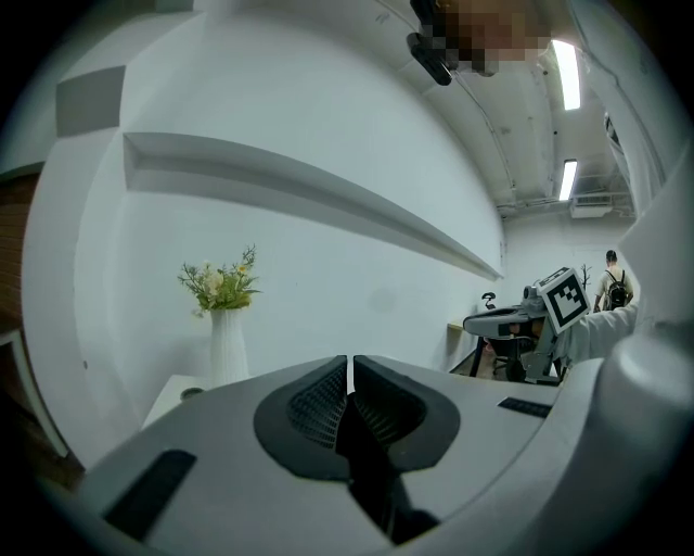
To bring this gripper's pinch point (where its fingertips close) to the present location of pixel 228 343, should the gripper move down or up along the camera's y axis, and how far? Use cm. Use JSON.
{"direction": "down", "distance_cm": 8.9}

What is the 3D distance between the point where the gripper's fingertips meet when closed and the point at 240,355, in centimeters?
34.4

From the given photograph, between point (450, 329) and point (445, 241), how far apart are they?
0.93 m

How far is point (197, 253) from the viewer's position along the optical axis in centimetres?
45.4

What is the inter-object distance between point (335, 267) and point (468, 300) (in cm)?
194.2

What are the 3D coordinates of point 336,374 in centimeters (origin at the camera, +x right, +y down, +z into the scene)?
(-0.7, 5.7, 8.9)

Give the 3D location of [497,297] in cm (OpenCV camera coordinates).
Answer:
(351.0, 46.9, 307.2)

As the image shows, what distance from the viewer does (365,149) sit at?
25.38 inches

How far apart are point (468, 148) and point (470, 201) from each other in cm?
107.4

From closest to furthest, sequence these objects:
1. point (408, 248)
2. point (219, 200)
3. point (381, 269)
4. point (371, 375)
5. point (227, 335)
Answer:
point (371, 375), point (227, 335), point (219, 200), point (381, 269), point (408, 248)

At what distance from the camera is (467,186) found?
1488 mm

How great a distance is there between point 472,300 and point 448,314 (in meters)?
0.81

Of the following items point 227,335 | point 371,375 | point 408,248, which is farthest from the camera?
point 408,248

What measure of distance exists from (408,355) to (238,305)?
118.2 cm

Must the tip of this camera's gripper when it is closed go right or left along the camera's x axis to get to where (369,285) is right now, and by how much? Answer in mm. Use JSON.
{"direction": "right", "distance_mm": 105}

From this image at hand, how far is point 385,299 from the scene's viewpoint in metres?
0.95

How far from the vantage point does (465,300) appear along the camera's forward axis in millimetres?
1733

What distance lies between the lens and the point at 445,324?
56.17 inches

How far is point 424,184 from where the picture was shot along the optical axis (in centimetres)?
92.2

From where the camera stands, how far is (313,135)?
0.50 metres

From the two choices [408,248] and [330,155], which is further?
[408,248]

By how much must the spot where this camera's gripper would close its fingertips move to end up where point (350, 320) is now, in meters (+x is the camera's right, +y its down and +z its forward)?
(0.005, 0.169, 0.706)

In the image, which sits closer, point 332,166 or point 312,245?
point 332,166

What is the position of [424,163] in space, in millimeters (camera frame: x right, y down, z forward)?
(528, -788, 942)

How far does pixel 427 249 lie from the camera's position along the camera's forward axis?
3.888 feet

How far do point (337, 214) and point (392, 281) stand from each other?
0.50m

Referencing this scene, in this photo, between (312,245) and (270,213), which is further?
(312,245)
